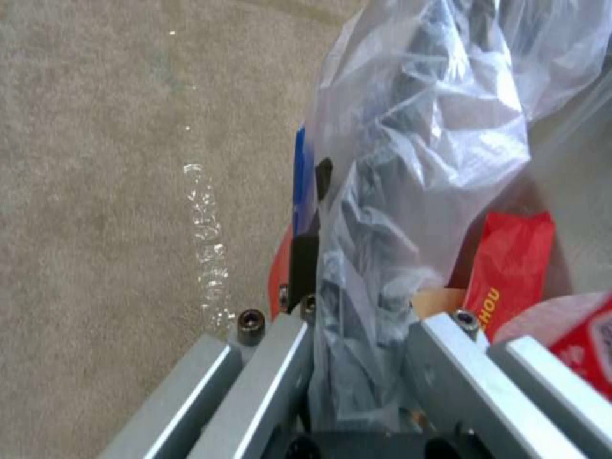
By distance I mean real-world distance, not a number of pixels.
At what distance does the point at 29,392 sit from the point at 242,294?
23.7cm

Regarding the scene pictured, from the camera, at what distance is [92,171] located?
1.370ft

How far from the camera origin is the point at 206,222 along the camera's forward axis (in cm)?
45.5

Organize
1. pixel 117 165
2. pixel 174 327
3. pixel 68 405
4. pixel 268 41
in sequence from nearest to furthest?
pixel 68 405
pixel 174 327
pixel 117 165
pixel 268 41

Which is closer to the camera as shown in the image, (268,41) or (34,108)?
(34,108)

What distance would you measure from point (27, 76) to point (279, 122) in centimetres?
36.9

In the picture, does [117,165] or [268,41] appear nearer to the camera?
[117,165]

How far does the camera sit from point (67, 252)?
0.374 metres

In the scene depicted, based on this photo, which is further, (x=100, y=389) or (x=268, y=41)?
(x=268, y=41)

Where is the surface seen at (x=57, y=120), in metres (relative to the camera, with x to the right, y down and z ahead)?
(-0.339, -0.111, 0.421)

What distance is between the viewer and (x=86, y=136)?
0.430 metres

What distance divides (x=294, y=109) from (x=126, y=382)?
44.1 cm

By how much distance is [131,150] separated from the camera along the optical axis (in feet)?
1.471

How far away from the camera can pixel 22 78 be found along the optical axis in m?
0.420

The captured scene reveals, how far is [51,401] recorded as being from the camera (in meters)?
0.322

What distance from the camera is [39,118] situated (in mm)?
413

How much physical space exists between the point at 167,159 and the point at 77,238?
0.143m

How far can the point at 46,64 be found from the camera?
17.27 inches

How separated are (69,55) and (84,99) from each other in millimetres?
60

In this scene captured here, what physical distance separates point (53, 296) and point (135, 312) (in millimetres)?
87

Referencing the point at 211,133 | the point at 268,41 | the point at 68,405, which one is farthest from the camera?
the point at 268,41

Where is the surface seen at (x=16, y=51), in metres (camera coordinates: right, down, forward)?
(-0.398, -0.183, 0.427)

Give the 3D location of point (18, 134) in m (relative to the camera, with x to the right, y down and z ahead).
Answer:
(-0.368, -0.091, 0.396)
